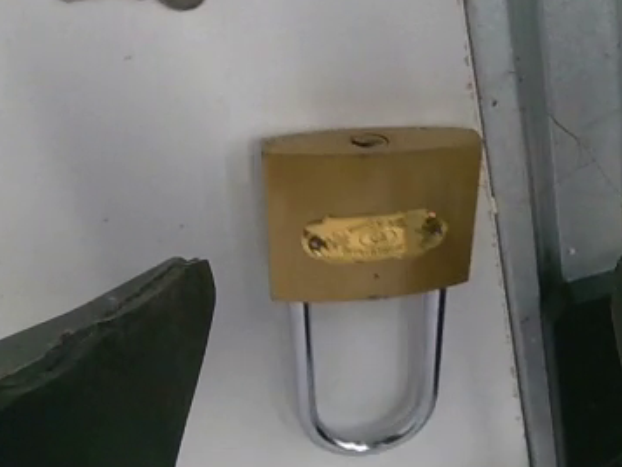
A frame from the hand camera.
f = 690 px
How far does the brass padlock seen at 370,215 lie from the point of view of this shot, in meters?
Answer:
0.174 meters.
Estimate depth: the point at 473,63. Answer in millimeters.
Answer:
173 millimeters.
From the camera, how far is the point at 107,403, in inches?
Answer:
4.2 inches.
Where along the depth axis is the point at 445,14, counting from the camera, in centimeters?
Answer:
16.6 centimeters.
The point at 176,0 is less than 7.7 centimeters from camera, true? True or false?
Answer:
False.
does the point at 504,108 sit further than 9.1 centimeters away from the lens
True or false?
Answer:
True.
